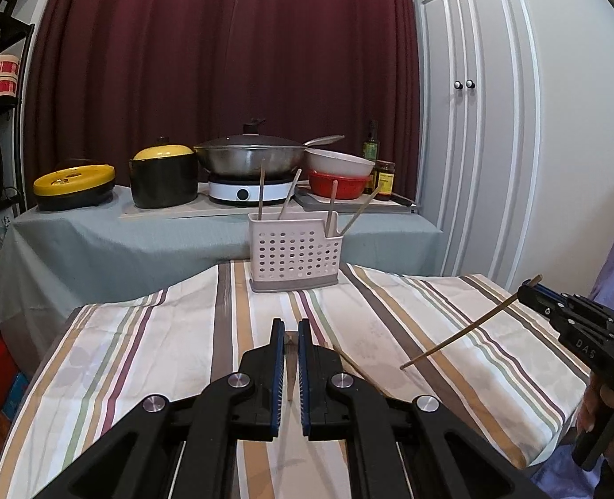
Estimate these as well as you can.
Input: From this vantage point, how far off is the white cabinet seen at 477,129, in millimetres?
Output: Estimated at 802mm.
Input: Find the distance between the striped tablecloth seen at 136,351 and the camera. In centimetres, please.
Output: 33.4cm from the camera.
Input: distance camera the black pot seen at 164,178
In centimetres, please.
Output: It's about 65.0cm away.
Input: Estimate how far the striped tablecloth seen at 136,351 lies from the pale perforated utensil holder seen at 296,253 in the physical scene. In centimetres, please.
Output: That's roughly 33.8cm.
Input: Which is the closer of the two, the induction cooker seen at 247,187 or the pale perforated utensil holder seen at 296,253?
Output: Pretty sure it's the pale perforated utensil holder.
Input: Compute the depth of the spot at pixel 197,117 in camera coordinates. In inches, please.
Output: 38.3in from the camera.
